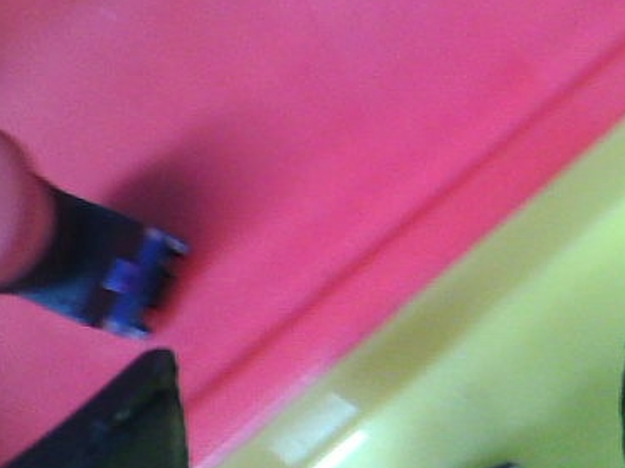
Work out how far pixel (229, 41) is from the camera's viewpoint. (in centimeters) Leave out the unit.
26.5
Work out how far pixel (546, 246) is from the camera's viewpoint. (in centimeters) Leave out the unit.
22.1
Work out how far pixel (462, 339) is from the camera's viewpoint. (in centimeters) Leave out the unit.
22.5
Work out how far pixel (110, 175) is from the camera's viewpoint. (in centimeters) Leave out the unit.
26.4
Work out how far pixel (331, 347) is from the camera's viewpoint. (in centimeters) Leave out the unit.
20.3
Work out how far pixel (437, 249) is from the camera's viewpoint. (in centimeters) Leave out the unit.
20.3
Tell me the distance between pixel (437, 249) and pixel (229, 41). (in centimeters) Leave out the unit.
10.7
